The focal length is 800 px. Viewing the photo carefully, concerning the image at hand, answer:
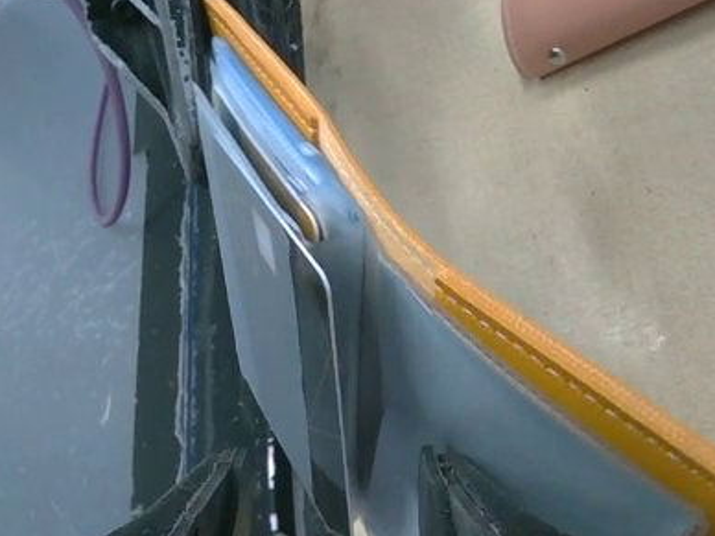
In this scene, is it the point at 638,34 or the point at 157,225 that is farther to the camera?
the point at 157,225

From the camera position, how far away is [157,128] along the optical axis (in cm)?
51.7

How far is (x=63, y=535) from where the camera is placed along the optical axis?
46.1cm

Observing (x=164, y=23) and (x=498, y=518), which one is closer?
(x=498, y=518)

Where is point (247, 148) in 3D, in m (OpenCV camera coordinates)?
(-0.022, -0.024, 0.163)

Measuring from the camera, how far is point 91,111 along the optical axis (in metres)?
0.614

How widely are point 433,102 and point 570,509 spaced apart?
0.245 m

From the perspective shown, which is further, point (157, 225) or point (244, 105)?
point (157, 225)

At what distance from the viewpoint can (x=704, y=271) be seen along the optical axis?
0.235 m

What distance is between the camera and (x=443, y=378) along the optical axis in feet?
0.451

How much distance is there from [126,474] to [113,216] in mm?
180

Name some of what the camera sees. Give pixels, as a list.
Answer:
- grey card (269, 288)

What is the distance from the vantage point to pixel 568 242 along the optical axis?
27.3 centimetres

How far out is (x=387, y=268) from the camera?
0.143 metres

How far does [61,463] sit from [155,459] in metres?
0.113

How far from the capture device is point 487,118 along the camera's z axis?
1.038ft

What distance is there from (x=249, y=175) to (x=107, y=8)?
0.098 meters

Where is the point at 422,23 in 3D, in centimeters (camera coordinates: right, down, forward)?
(2.9, -11.0, 36.4)
